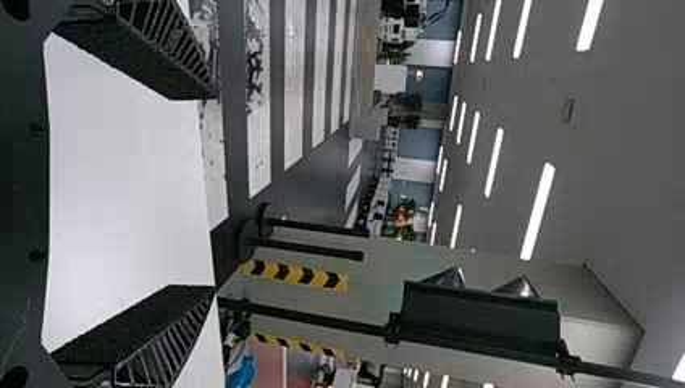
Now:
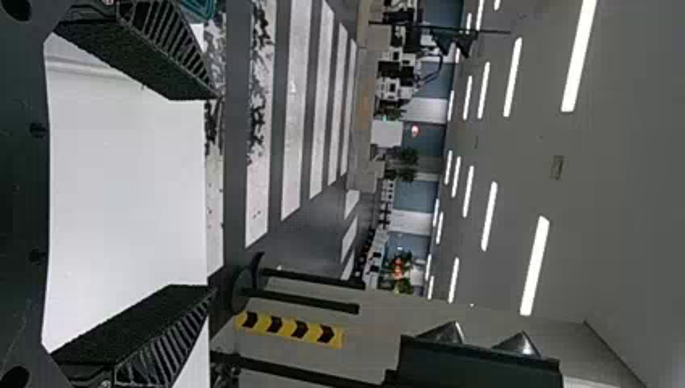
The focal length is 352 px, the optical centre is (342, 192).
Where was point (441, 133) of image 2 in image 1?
[447, 77]
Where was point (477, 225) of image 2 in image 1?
[481, 172]
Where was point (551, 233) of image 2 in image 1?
[556, 180]
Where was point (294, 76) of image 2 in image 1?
[292, 18]
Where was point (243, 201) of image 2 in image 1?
[244, 151]
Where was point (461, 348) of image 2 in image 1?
[462, 292]
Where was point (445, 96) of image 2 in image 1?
[451, 37]
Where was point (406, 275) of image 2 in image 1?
[409, 222]
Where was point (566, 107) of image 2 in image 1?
[582, 46]
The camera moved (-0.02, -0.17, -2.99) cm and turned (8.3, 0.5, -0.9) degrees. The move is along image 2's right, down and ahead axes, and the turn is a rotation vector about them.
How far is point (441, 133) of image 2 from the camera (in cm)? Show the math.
In image 1: (447, 77)
Lens distortion: small
Without the rotation = (447, 77) rotated by (-8.3, -0.5, 0.9) degrees = (441, 133)
Shift in x = 441 − 441 = 0 px, too small to triangulate
Depth ≈ 1338.8 cm
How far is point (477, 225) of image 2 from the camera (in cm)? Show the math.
In image 1: (481, 172)
Lens distortion: small
Without the rotation = (481, 172) rotated by (-8.3, -0.5, 0.9) degrees = (478, 225)
Shift in x = 478 − 477 = 1 px, too small to triangulate
Depth ≈ 717.9 cm
